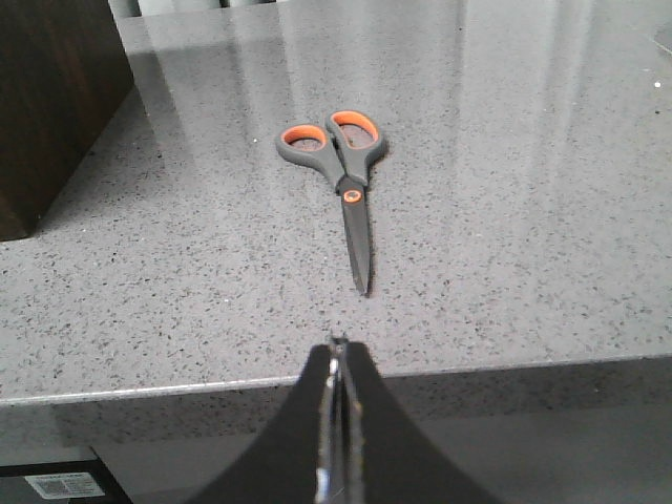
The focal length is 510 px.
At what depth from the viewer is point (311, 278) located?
0.921ft

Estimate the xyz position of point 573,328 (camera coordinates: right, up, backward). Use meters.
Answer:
(0.108, -0.040, -0.239)

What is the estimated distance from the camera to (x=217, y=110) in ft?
1.528

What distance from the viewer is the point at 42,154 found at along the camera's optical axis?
35.3 cm

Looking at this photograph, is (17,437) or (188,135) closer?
(17,437)

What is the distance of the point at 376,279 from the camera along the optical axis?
0.903 feet

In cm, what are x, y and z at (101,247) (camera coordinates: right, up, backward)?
(-14.7, -0.4, -32.0)

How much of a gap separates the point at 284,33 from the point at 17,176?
394mm

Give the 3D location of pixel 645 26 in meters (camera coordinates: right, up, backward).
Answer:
(0.314, 0.221, -0.533)

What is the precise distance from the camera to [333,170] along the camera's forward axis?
34.7cm

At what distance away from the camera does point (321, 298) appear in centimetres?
26.9

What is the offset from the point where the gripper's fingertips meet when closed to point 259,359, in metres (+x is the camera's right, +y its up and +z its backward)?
(-0.038, -0.024, -0.124)

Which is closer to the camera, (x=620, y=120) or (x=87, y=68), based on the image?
(x=620, y=120)

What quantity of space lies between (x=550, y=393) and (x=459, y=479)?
0.639 ft

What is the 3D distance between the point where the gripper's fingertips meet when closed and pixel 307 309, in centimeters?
14.7

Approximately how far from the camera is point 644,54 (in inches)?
18.77

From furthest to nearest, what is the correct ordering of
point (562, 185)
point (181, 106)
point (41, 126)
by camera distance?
point (181, 106)
point (41, 126)
point (562, 185)

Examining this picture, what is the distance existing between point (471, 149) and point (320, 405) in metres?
0.317

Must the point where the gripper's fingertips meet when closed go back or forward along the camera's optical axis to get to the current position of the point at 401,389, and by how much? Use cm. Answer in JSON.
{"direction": "forward", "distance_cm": 11.7}

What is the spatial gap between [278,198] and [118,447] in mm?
172

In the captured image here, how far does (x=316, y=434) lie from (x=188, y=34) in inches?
26.53

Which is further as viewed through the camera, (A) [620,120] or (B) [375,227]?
(A) [620,120]

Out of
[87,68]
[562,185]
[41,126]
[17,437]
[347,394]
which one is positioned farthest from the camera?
[87,68]

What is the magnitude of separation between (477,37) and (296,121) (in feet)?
0.814

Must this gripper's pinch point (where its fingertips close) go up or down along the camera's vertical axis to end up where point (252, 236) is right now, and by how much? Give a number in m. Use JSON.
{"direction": "up", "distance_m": 0.035}

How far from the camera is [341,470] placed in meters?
0.100

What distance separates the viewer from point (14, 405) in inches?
9.27
